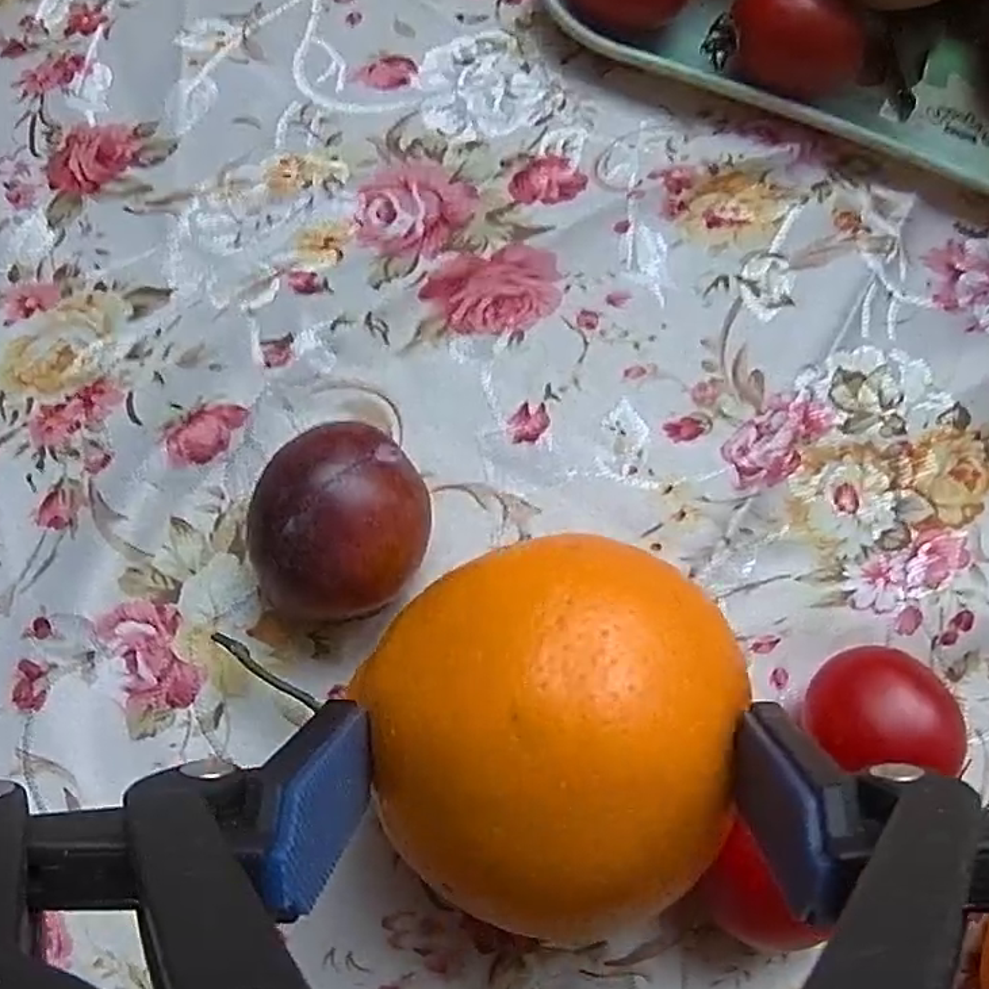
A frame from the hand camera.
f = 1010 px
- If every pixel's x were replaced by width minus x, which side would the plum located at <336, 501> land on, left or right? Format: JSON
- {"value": "right"}
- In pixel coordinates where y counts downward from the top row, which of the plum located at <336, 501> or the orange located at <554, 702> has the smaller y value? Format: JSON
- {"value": "the plum"}
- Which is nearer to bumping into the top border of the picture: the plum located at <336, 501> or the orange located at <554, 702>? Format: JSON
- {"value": "the plum"}
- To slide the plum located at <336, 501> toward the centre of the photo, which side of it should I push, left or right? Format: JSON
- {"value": "left"}
